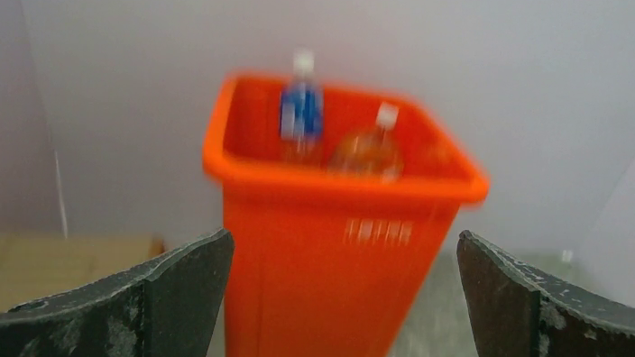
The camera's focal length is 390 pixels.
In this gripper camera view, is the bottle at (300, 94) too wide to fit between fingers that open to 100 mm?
No.

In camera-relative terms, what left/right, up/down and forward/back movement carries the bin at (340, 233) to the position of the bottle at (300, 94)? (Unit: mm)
left: 66, up: 185, forward: 161

